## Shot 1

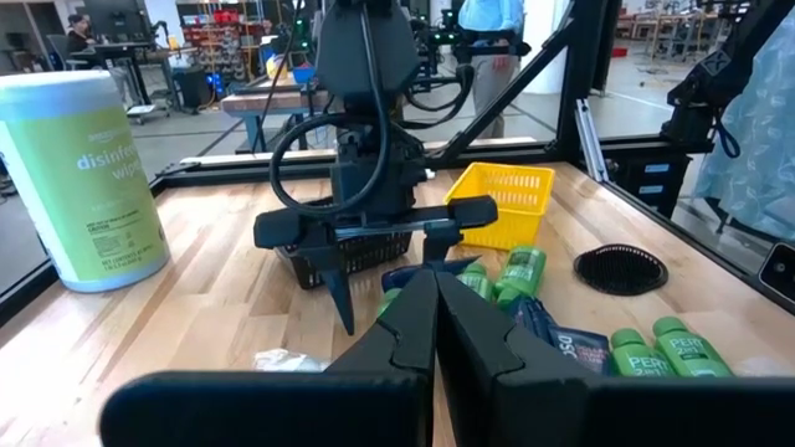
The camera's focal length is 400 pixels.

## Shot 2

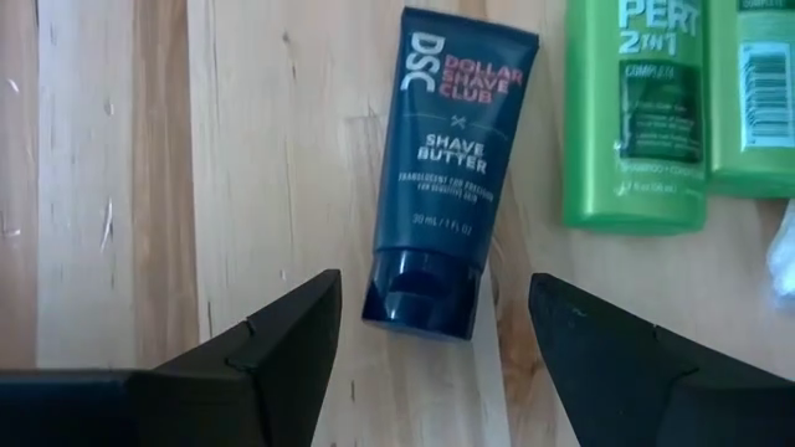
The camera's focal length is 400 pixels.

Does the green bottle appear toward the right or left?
right
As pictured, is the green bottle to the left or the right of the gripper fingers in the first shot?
right
